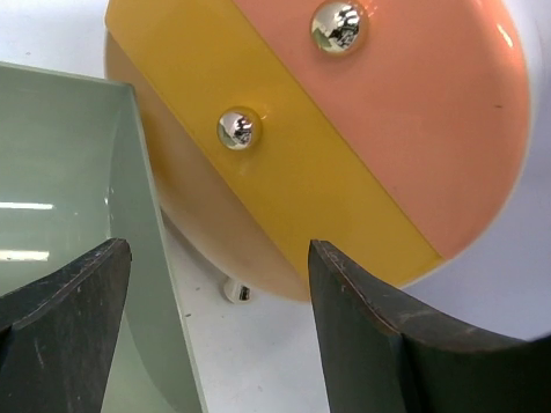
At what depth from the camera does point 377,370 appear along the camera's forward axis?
0.259 feet

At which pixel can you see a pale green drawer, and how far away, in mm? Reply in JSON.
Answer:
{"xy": [12, 207], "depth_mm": 274}

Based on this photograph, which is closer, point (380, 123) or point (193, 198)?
point (380, 123)

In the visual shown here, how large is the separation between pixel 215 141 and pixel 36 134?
0.120 meters

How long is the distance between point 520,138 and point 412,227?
57 mm

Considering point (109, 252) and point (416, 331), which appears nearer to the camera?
point (416, 331)

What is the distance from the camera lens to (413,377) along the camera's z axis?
0.064 meters

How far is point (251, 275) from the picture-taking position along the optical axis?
0.284 m

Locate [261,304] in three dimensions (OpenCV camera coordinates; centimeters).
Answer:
(-1.2, 7.7, 35.8)

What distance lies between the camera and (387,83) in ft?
0.615

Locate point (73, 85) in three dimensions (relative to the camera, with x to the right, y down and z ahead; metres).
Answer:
(-0.121, -0.073, 0.261)

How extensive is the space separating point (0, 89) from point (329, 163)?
187mm

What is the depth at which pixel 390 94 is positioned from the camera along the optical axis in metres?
0.189

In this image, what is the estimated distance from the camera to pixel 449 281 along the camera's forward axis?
1.487 ft

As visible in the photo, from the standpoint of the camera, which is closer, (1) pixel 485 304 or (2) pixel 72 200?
(2) pixel 72 200

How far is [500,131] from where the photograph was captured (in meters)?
0.177

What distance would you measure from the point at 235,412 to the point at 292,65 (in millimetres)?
229

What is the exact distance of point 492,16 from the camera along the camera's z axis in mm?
163
